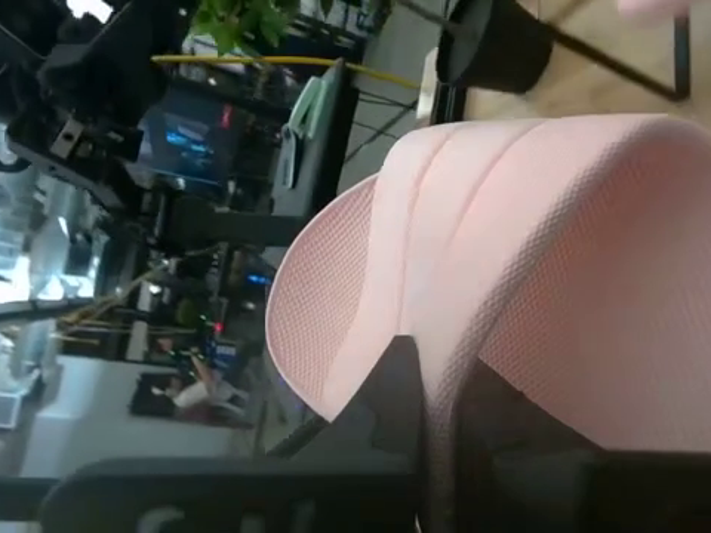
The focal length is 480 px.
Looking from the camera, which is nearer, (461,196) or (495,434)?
(495,434)

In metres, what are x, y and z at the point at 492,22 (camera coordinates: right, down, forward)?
(0.144, -0.256, 0.496)

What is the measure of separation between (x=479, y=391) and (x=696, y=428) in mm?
99

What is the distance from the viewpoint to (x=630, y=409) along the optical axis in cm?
13.8

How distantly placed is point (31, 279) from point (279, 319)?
15.276ft

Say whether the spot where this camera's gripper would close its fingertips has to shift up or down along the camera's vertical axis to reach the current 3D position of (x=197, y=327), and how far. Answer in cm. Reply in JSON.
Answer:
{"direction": "down", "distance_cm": 52.1}

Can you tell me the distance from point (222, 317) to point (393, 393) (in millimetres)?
4346

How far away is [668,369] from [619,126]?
0.281 ft

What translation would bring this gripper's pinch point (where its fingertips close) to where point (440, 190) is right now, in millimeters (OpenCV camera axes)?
(5, -38, 12)

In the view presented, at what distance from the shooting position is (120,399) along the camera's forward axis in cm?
424.5

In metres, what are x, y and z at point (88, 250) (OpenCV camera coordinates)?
(-2.338, -0.136, 4.317)

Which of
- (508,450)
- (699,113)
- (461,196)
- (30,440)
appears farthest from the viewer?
(30,440)

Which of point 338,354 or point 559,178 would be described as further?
point 338,354

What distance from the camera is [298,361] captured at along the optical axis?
0.556 feet

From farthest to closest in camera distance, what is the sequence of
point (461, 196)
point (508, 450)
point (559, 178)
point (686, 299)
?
point (686, 299)
point (461, 196)
point (559, 178)
point (508, 450)

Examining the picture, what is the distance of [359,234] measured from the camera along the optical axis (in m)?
0.169

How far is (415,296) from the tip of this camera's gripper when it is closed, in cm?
1.3

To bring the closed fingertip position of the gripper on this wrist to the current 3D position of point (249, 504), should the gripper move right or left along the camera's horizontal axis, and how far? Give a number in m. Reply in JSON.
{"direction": "left", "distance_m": 0.024}

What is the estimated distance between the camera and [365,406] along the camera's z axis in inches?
2.79

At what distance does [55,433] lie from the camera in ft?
13.289

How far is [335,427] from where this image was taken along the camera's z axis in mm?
65

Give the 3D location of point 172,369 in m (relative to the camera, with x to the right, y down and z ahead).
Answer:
(-1.610, 0.910, 4.319)

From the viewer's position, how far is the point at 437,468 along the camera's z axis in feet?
0.259

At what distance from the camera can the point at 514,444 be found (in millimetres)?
59

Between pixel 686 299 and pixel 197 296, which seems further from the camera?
pixel 197 296

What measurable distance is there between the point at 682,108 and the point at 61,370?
4.706m

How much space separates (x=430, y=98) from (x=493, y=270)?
2.577 feet
